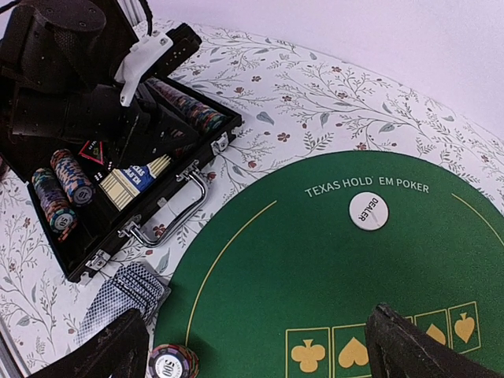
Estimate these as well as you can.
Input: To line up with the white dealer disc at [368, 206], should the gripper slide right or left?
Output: Right
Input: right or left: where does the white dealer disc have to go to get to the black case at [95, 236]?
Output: Left
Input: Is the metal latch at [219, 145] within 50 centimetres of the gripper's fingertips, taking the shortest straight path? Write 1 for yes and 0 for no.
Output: 1
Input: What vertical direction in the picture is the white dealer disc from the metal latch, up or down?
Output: Down
